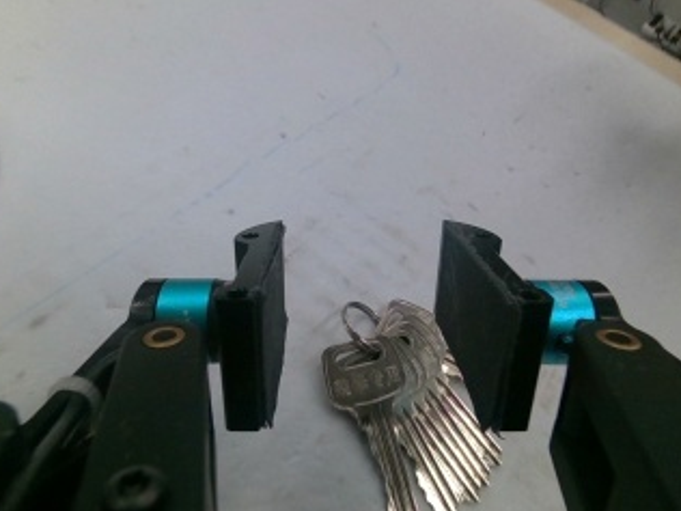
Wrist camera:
In this picture, how far from the camera is the keys located at (401, 402)? Answer in a sentence. -> As far as I can tell, the keys located at (401, 402) are 14.4 centimetres from the camera.
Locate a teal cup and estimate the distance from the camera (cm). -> I can't see the teal cup here.
What's the 3D distance the point at (87, 184) to the point at (356, 309)? Answer in a sentence. -> The Euclidean distance from the point at (87, 184) to the point at (356, 309) measures 10.2 centimetres.
